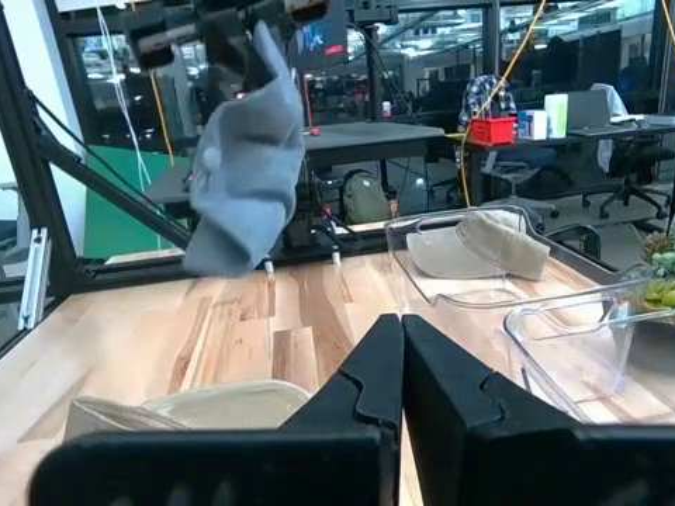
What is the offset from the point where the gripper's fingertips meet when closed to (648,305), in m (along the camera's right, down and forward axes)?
(0.236, 0.024, 0.244)

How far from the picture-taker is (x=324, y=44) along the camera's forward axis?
4.097ft

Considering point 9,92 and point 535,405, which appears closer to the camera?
point 535,405

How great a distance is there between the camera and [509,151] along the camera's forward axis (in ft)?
8.228

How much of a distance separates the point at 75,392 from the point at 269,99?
0.342 metres

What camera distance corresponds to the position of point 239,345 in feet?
1.670

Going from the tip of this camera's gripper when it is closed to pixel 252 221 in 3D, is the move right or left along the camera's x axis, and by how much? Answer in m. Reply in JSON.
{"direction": "left", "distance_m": 0.077}

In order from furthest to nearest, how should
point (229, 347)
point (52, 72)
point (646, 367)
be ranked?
point (52, 72) > point (229, 347) > point (646, 367)

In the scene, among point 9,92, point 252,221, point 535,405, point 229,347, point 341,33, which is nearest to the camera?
point 535,405

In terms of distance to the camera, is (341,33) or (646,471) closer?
(646,471)

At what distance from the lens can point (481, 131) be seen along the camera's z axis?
242.4cm

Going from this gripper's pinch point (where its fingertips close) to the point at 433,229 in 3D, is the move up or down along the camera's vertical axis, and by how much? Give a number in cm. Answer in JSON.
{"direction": "up", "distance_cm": 5.4}

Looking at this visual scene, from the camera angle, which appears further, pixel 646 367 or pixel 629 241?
pixel 629 241

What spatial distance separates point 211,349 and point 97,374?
0.375 feet

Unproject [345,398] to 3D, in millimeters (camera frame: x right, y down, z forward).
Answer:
(1, 21, 65)

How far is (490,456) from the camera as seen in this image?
0.173 ft

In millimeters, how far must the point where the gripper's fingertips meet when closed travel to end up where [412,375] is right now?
23

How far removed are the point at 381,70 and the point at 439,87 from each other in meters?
2.526

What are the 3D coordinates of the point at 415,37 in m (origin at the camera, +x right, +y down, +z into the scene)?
(0.671, -1.847, 3.849)

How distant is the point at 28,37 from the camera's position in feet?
10.387

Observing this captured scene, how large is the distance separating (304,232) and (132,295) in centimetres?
27.5

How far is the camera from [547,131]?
236.6 cm

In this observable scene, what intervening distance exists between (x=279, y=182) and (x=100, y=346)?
34.7 centimetres

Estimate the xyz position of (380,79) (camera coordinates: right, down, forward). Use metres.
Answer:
(0.161, -0.643, 1.676)

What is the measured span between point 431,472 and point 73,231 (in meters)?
0.857

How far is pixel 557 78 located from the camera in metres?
3.576

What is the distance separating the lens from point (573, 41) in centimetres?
351.2
